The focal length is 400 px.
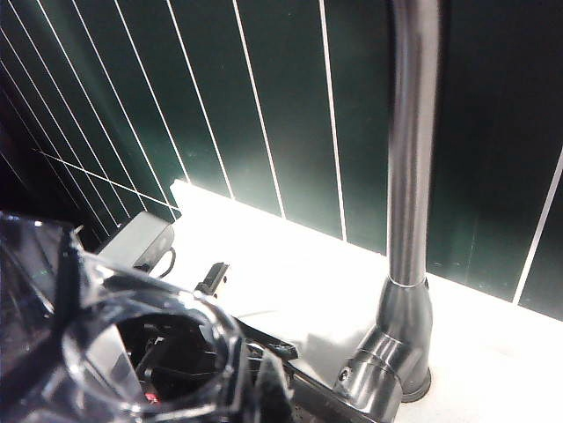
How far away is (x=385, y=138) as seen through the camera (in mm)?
299

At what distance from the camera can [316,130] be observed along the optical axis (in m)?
0.33

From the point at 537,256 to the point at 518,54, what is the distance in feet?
0.48

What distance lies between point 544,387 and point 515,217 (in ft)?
0.52

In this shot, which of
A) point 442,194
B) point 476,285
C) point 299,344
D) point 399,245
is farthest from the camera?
point 299,344

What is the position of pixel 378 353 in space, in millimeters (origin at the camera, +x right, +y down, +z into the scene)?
(63, 99, 277)

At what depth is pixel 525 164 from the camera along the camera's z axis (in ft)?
0.82

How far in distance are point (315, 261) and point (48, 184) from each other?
742 millimetres

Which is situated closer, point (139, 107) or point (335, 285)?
point (335, 285)

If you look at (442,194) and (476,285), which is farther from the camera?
(476,285)

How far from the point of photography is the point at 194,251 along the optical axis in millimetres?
514

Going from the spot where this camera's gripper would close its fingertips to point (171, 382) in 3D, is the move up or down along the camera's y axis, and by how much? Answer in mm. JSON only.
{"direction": "down", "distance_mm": 70}

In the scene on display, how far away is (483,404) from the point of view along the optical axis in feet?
1.06

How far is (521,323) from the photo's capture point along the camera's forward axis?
32.0cm

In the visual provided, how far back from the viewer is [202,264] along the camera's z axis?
0.49 metres

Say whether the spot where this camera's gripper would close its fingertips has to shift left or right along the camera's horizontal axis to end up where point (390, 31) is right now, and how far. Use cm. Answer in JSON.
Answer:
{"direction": "right", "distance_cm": 5.0}

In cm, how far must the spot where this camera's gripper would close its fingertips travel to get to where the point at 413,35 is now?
13.3

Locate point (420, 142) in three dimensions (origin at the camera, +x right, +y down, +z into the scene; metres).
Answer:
(0.062, -0.031, 0.185)

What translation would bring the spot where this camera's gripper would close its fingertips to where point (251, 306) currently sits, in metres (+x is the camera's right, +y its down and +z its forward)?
(-0.030, 0.067, 0.341)

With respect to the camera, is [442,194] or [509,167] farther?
[442,194]

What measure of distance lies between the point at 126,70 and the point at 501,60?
38.1cm

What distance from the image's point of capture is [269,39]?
0.30 m

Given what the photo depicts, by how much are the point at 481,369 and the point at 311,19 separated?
314mm

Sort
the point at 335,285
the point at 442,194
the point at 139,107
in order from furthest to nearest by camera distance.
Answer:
the point at 139,107 > the point at 335,285 > the point at 442,194

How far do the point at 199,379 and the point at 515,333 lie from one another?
0.25 metres

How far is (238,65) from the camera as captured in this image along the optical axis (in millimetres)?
341

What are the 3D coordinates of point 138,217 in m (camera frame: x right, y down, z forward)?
(-0.091, 0.004, 0.247)
